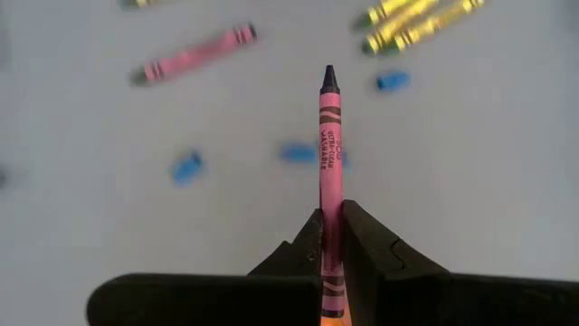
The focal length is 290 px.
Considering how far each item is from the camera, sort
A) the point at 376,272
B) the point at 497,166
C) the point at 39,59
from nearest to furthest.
the point at 376,272, the point at 39,59, the point at 497,166

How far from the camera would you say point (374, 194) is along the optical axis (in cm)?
22.2

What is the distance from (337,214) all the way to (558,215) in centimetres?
25.5

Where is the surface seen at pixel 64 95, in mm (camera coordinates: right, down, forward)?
(-152, -47, 194)

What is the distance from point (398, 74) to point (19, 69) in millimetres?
257

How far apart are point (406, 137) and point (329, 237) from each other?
0.16 meters

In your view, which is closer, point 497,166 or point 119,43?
point 119,43

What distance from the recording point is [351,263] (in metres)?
0.07

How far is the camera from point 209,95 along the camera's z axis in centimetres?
20.5

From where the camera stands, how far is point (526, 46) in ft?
0.76

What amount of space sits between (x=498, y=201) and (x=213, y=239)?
0.23 metres

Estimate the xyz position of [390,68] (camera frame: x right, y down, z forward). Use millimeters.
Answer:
(73, -73, 218)

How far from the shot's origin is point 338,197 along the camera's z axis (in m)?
0.10

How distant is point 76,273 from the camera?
201 mm

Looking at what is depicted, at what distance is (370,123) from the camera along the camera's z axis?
0.22m

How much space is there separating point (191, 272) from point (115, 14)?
7.27 inches

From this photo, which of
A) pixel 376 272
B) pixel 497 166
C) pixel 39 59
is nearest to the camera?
pixel 376 272

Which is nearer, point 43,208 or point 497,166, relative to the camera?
point 43,208

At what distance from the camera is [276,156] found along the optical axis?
0.21 metres

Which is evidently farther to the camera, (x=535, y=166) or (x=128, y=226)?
(x=535, y=166)

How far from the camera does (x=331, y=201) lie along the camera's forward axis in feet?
0.32

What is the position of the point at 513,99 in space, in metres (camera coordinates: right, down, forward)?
(0.177, -0.053, 0.231)

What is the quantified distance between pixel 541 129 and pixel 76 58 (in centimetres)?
35.2
